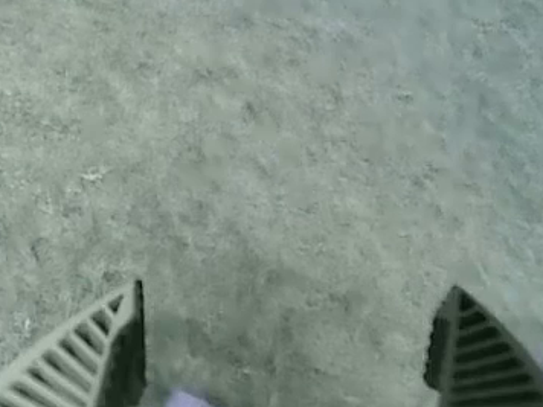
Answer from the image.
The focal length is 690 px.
Please report the distance between the lens and the point at (371, 377). Answer: 29.4 centimeters
Please report the distance between the lens and the point at (54, 121). Answer: 29.4 centimeters
Please report the distance between the lens and the point at (159, 98). Answer: 32.1 centimeters
Please report the distance between the lens and the point at (397, 31). Answer: 40.7 centimeters
Please report the distance between the lens and the point at (247, 395). Answer: 26.9 centimeters
Please report the distance between the lens and the point at (237, 386). Answer: 26.9 centimeters
How far does the camera sit from the point at (170, 212)? Answer: 29.4 centimeters
What is the Euclidean distance between the point at (237, 386) and the point at (170, 212)? Answer: 7.8 centimeters
